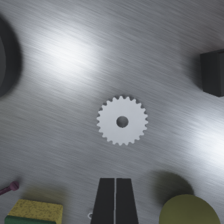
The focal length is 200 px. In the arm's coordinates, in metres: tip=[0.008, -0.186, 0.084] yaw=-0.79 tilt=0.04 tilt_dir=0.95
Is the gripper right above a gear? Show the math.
Gear: pixel (121, 129)
Spot straight below the gripper: (117, 128)
Gap right in the picture ≈ 0.005 m
Gap up in the picture ≈ -0.002 m
Picture right, in the arm's axes = (cos(yaw), sin(yaw)) = (cos(-0.79), sin(-0.79)) = (0.704, -0.710)
Picture up, in the arm's axes = (-sin(yaw), cos(yaw)) = (0.710, 0.704)
Move = gap right · picture right + gap up · picture up = 0.005 · (0.704, -0.710) + (-0.002) · (0.710, 0.704) = (0.002, -0.005) m
Target = tip + move = (0.008, -0.186) + (0.002, -0.005) = (0.010, -0.191) m
Distance to move = √(0.002² + (-0.005)²) = 0.005 m
Lined up (within 0.02 m)? 0.005 < 0.02, so yes
